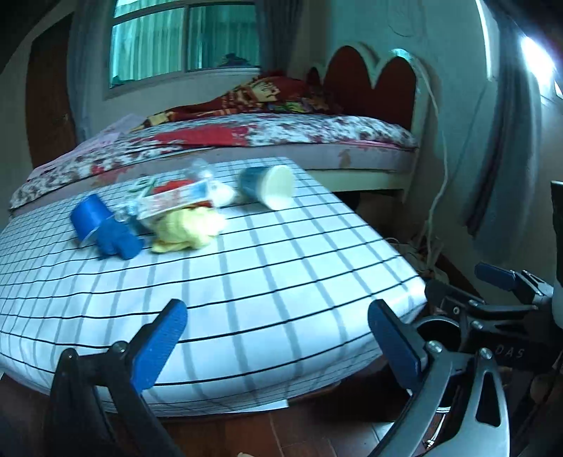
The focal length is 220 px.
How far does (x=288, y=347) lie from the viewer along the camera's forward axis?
163 mm

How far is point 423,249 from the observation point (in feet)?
2.811

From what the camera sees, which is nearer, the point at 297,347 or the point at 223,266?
the point at 297,347

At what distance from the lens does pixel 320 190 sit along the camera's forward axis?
40.0 cm

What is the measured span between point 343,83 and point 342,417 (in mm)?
1769

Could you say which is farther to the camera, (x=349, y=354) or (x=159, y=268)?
(x=159, y=268)

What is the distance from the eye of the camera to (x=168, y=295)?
0.659 feet

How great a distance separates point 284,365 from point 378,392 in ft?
1.681

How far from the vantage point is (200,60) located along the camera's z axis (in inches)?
57.32

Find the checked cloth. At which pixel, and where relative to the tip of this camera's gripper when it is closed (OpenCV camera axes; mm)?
(246, 281), offset (-29, 9, 89)

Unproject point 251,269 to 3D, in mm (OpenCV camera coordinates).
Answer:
(-25, 33, 233)

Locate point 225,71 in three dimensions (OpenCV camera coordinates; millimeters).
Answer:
(-463, -1574, 1531)

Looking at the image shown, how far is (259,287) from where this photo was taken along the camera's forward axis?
212 millimetres

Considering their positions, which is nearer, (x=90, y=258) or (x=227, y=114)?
(x=90, y=258)

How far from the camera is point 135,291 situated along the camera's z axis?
0.202 metres

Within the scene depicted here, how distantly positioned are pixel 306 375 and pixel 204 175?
35.1 centimetres

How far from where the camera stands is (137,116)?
126.4 cm

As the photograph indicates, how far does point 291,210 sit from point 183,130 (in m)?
0.524
